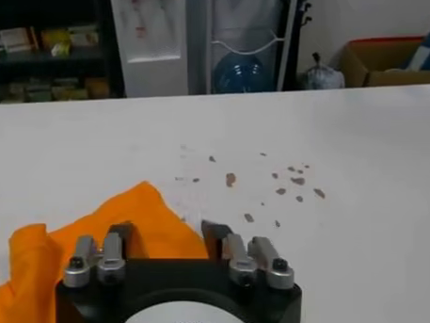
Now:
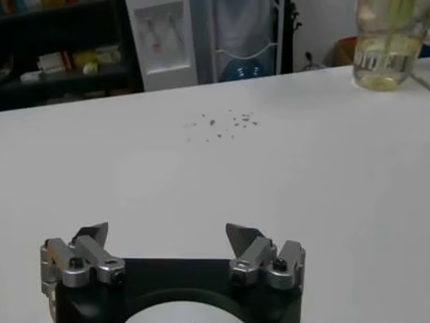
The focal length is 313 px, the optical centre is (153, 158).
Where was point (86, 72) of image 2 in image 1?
[54, 54]
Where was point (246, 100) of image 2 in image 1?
[293, 136]
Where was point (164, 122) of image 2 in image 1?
[138, 170]
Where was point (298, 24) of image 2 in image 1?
[308, 18]
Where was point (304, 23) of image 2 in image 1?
[313, 17]
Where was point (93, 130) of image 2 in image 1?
[6, 171]
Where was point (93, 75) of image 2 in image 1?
[64, 59]
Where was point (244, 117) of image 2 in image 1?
[295, 175]
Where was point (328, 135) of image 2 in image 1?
out of view
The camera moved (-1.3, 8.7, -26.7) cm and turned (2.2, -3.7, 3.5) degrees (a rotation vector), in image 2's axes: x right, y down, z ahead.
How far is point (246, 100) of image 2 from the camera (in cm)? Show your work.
Same point in image 1: (293, 136)
Lens distortion: small
Without the rotation = (293, 136) rotated by (-2.2, 3.7, -3.5) degrees = (316, 138)
Disparity in x = 316 - 246 = 70 px
Pixels from centre = 316 - 153 = 163 px
Depth = (focal length * move right - pixels from centre * move ahead) / disparity = (313 * (-1.3) - 163 * (-26.7)) / 70 = (-406.9 - (-4352.1)) / 70 = 3945.2 / 70 = 56.4 cm
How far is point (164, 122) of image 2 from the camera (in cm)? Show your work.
Same point in image 1: (138, 170)
Lens distortion: small
Without the rotation = (138, 170) rotated by (-2.2, 3.7, -3.5) degrees = (159, 182)
Disparity in y = 182 - 122 = 60 px
Pixels from centre = 182 - 158 = 24 px
Depth = (focal length * move down - pixels from centre * move ahead) / disparity = (313 * 8.7 - 24 * (-26.7)) / 60 = (2723.1 - (-640.8)) / 60 = 3363.9 / 60 = 56.1 cm
